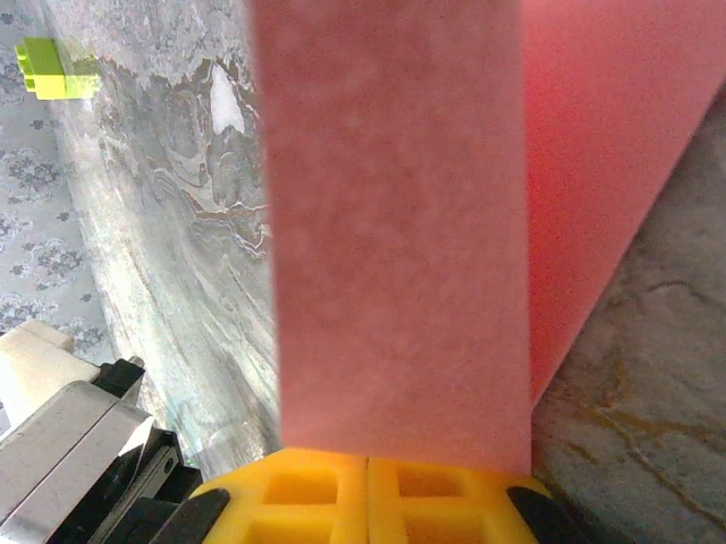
z offset the spot at pixel x=127, y=290 from the spot at pixel x=93, y=33 ... 13.7 cm
nearer the camera, the spot at pixel x=406, y=18 or the spot at pixel x=397, y=430 ... the spot at pixel x=406, y=18
measured depth of the spot at pixel x=172, y=224 ... 19.3 cm
camera range to the spot at pixel x=141, y=43 ... 16.4 cm
distance from the spot at pixel x=406, y=18 to the spot at pixel x=442, y=470 ... 6.3 cm
the spot at pixel x=442, y=470 depth from viewpoint ... 7.0 cm
